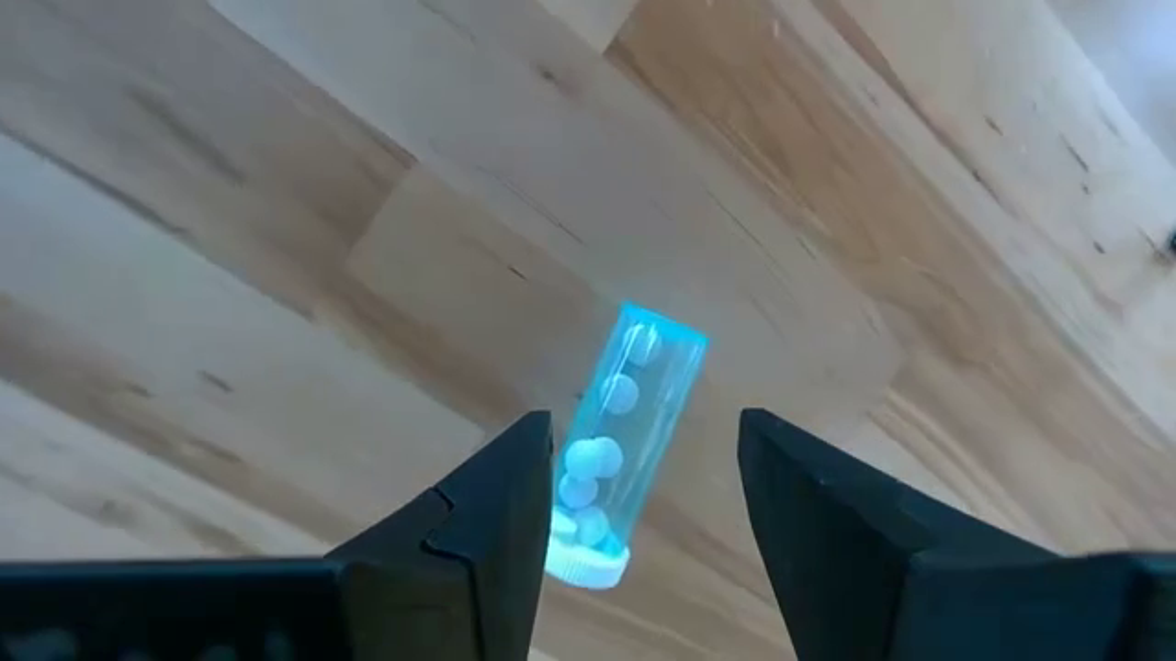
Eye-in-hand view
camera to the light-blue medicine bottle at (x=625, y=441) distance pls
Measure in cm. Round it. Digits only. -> 15
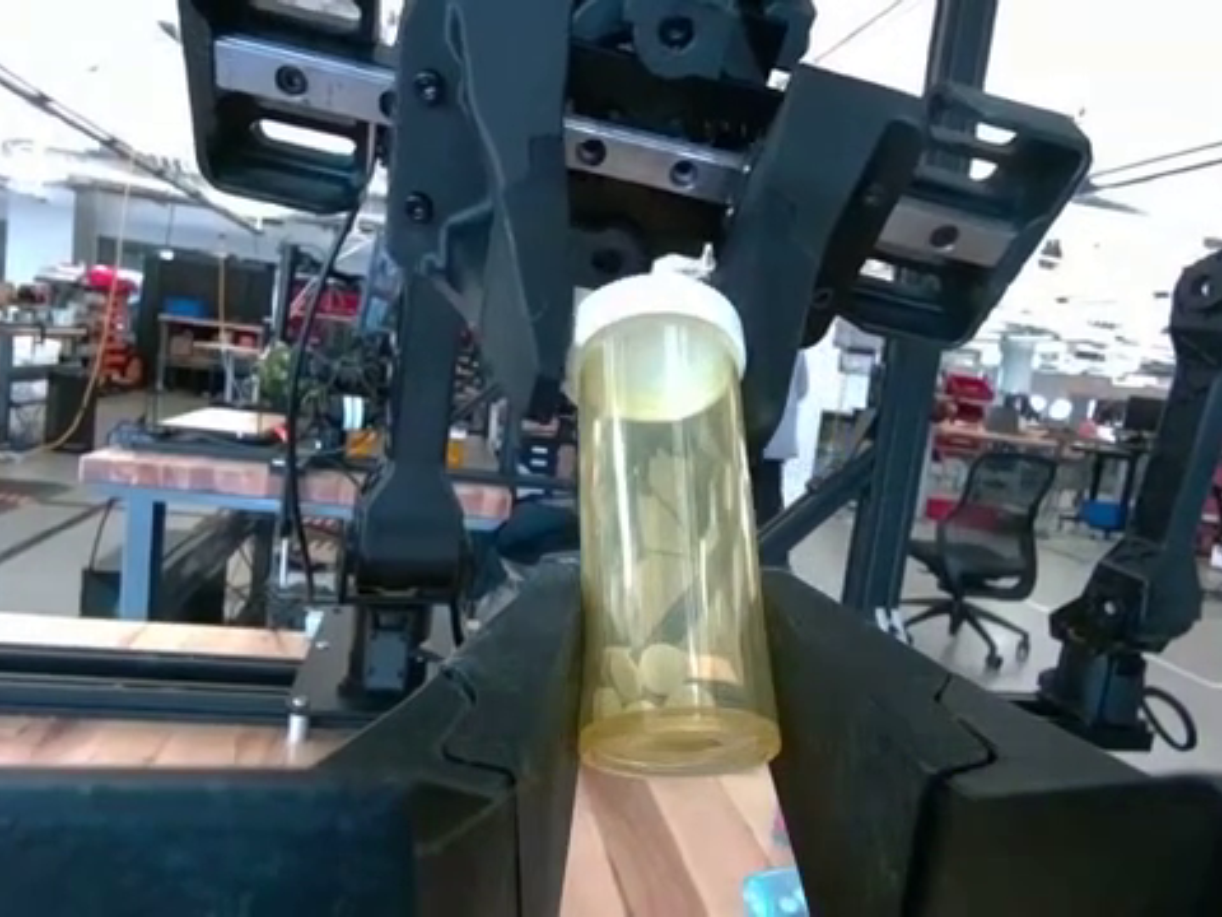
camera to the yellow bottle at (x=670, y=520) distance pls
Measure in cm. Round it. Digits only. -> 10
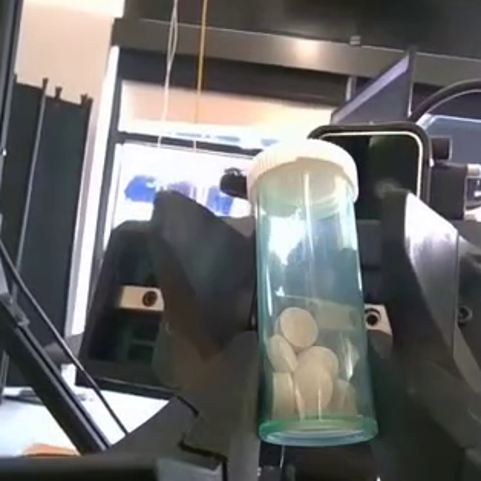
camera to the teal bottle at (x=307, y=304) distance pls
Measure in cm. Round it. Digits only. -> 10
